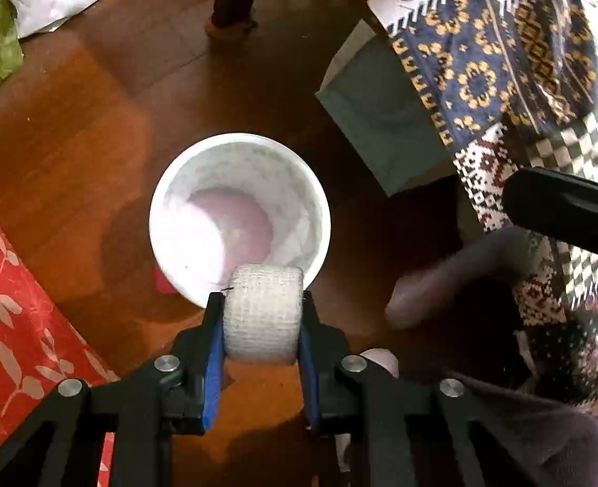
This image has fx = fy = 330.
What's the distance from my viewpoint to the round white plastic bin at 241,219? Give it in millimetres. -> 485 mm or so.
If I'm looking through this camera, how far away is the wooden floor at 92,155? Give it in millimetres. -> Around 428 mm.
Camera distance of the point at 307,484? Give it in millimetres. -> Its depth is about 530 mm.
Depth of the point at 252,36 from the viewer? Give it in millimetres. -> 532 mm, roughly.
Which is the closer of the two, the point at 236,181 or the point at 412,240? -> The point at 236,181 is the nearer one.
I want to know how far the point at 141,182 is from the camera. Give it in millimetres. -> 457 mm, roughly.
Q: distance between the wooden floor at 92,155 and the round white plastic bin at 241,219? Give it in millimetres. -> About 267 mm apart.
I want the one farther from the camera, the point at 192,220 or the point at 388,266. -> The point at 388,266, it's more distant.
